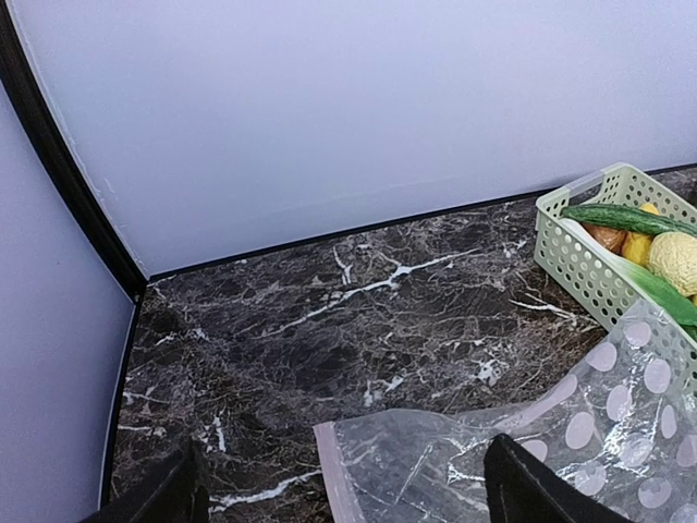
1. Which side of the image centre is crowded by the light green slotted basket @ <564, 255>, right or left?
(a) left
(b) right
(b) right
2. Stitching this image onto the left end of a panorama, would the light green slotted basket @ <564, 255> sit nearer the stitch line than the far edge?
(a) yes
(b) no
(a) yes
